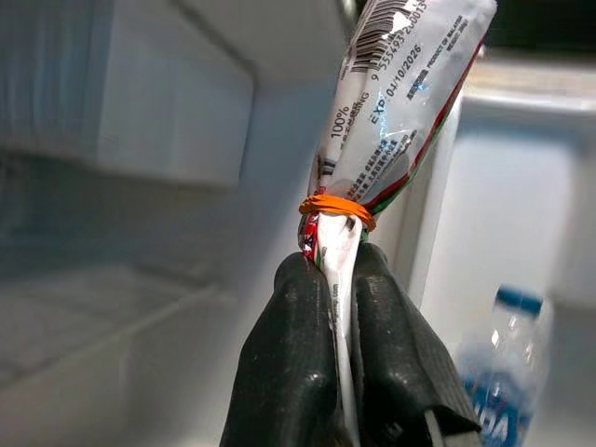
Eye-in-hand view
(1) Could you check if point (318, 345) is closer to the camera than 0.1 m? Reply YES or NO.
Solution: YES
(2) Estimate the distance from the camera to point (540, 237). Use m.
Solution: 0.324
(3) camera to point (440, 345) distance pls
Use m.
Solution: 0.064
(4) i need the depth for point (222, 47)
Use m.
Solution: 0.280
(5) What's the distance from my viewpoint to point (26, 89), in m?
Solution: 0.203
(6) Which one is less deep in the scene, point (101, 291) or point (179, 38)?
Solution: point (179, 38)
